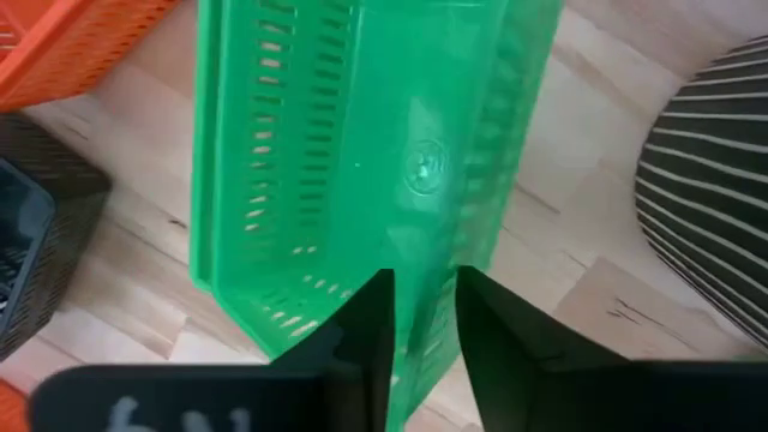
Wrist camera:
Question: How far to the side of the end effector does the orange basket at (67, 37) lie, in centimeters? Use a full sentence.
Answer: The side-to-side move that centers the gripper on the orange basket at (67, 37) is 15.0cm to the left.

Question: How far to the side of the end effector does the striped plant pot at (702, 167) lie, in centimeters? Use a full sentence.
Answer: The side-to-side move that centers the gripper on the striped plant pot at (702, 167) is 10.5cm to the right.

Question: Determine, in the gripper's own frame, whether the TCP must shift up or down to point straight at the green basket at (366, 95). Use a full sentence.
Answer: In the tool frame, the vertical direction toward the green basket at (366, 95) is up.

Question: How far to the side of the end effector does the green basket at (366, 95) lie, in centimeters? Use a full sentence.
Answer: The side-to-side move that centers the gripper on the green basket at (366, 95) is 2.0cm to the left.

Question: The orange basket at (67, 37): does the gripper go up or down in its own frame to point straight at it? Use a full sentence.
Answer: To aim directly at the orange basket at (67, 37), the end effector must shift, in its own frame, up.

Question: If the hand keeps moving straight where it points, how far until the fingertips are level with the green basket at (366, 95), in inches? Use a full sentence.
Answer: Along the tool axis, the green basket at (366, 95) sits beyond the tool tip by 3.9in.

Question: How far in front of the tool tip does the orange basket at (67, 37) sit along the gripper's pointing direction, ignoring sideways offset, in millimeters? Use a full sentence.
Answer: Only counting the approach direction, the orange basket at (67, 37) is forward of the fingertip plane by 89mm.

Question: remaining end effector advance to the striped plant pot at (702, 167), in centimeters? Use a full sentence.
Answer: Measured along the approach axis, the fingertips are short of the striped plant pot at (702, 167) by 4.3cm.

